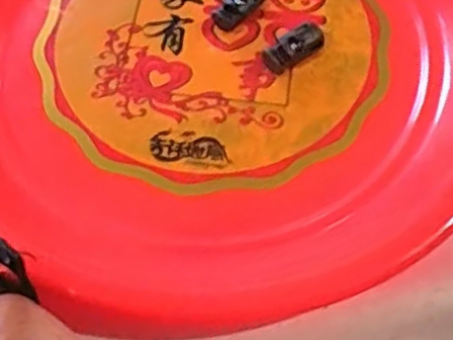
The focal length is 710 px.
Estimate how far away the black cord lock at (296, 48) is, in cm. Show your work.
Edges: (265, 66), (321, 28)
True span: about 3.0 cm
Span in pixels = sqrt((321 - 265)^2 + (66 - 28)^2) = 68 px
Distance = focal length * true span / span in pixels = 710 * 3.0 / 68 = 31.3 cm
